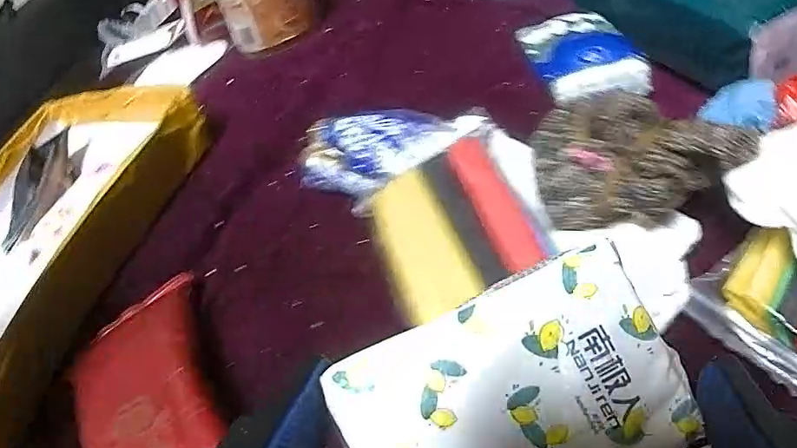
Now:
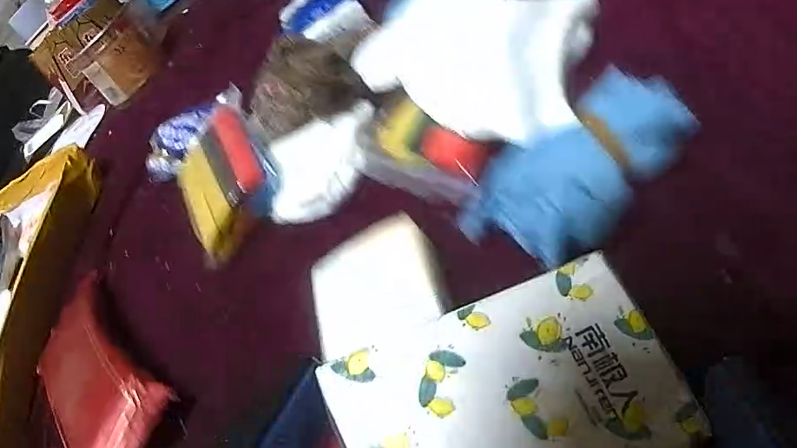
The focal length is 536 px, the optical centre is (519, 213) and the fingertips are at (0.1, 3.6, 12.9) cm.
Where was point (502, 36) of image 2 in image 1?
out of view
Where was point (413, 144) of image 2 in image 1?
[778, 307]
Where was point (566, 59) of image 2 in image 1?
out of view
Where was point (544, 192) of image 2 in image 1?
out of view
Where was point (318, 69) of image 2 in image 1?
[679, 163]
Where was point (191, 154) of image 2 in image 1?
[395, 181]
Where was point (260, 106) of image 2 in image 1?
[556, 171]
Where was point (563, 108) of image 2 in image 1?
out of view
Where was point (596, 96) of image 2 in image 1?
out of view
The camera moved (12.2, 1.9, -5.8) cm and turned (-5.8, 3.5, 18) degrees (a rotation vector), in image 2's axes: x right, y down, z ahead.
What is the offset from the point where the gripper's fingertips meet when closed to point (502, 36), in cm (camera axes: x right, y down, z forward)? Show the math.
In image 1: out of view, so can't triangulate
Estimated depth ~ 20.6 cm
Right of the camera ~ -0.7 cm
Down from the camera ~ -7.1 cm
Offset = (right, down, depth) - fingertips = (-0.7, -7.1, 20.6) - (0.1, 3.6, 12.9) = (-0.8, -10.7, 7.7) cm
Between the fingers? no
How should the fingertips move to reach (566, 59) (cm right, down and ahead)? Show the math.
In image 1: out of view, so can't triangulate
Estimated depth ~ 22.3 cm
Right of the camera ~ 2.0 cm
Down from the camera ~ -6.6 cm
Offset = (right, down, depth) - fingertips = (2.0, -6.6, 22.3) - (0.1, 3.6, 12.9) = (1.9, -10.2, 9.4) cm
Between the fingers? no
